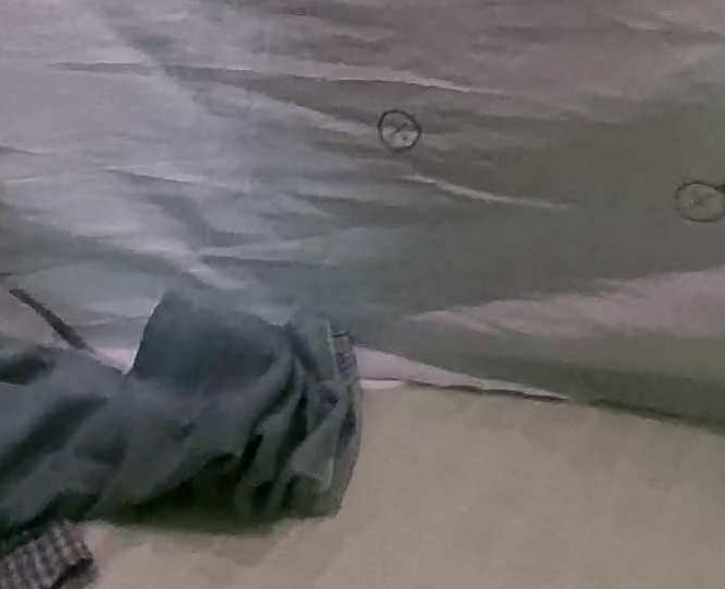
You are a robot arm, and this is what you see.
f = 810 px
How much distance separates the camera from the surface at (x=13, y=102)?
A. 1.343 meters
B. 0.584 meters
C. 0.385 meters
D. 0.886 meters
B
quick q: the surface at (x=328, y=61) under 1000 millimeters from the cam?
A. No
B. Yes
B
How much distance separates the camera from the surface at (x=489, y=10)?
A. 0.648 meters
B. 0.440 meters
B
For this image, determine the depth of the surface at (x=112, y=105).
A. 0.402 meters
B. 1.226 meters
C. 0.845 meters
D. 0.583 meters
D
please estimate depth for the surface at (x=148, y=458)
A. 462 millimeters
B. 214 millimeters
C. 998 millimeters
A
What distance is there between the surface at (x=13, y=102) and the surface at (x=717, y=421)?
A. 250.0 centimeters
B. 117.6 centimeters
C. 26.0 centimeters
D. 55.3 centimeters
D
